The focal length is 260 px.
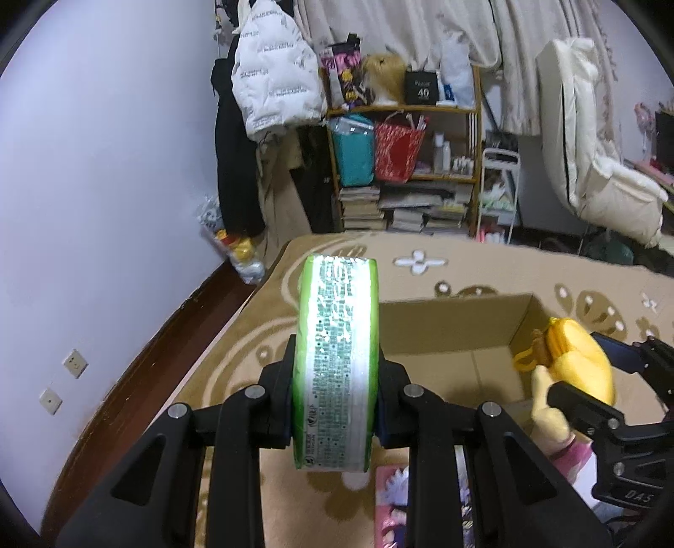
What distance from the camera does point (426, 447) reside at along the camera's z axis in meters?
0.053

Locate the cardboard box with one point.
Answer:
[464, 337]

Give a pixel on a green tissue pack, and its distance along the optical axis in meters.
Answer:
(337, 358), 0.077 meters

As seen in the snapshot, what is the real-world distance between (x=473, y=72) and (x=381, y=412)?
1.253m

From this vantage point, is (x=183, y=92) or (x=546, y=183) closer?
(x=183, y=92)

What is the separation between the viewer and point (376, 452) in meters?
0.252

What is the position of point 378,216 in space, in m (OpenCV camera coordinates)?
(0.220, -0.281, 1.224)

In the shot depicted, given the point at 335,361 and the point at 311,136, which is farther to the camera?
the point at 311,136

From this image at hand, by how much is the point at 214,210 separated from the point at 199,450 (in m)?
1.193

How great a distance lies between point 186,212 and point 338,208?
0.731 metres

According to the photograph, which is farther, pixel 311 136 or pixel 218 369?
pixel 311 136

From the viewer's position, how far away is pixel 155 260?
920mm

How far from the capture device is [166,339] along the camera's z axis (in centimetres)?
98.1

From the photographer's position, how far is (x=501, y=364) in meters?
0.309

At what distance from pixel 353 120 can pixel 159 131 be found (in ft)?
2.780

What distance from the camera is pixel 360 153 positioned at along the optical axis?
102.8cm

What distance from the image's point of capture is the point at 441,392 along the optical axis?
0.299 metres

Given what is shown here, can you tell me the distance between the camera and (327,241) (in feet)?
2.276

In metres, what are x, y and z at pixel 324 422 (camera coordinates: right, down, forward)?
(-0.003, 0.046, 0.072)
